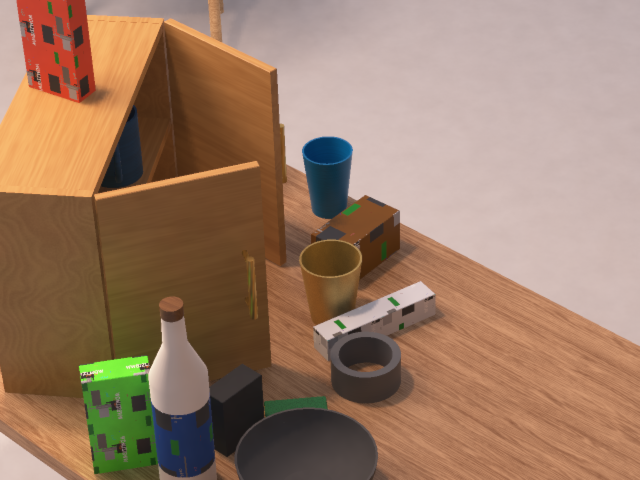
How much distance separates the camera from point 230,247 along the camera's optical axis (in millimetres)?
2490

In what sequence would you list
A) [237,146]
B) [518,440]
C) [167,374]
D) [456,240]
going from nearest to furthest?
[167,374]
[518,440]
[237,146]
[456,240]

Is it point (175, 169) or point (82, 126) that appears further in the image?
point (175, 169)

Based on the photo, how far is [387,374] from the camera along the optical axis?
255.3 cm

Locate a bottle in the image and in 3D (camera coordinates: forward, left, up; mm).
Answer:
[181,402], at (2329, 175, -206)

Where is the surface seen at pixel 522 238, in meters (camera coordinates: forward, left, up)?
(4.092, -0.450, 0.003)

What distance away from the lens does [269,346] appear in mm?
2614

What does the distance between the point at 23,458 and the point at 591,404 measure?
4.607ft

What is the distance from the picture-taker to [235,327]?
101.34 inches

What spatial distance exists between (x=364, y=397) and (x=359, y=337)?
0.094 meters

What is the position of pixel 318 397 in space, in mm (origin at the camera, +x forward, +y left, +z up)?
(2538, 2, -217)

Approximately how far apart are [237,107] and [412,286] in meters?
0.369

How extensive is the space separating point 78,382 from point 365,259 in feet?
1.597

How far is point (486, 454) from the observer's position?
2.484m

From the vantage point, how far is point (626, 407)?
255.1cm

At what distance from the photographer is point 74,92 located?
8.387 feet

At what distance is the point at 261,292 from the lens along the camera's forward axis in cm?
255.3

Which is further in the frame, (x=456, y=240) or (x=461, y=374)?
(x=456, y=240)
